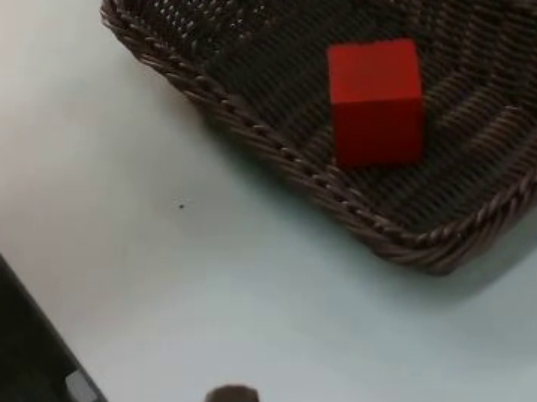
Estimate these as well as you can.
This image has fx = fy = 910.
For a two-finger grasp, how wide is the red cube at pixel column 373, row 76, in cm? 4.7 centimeters
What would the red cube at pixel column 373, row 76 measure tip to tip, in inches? 2.7 inches
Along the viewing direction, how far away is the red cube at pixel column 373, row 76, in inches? 19.3 inches
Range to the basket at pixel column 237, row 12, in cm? 60.8 centimeters
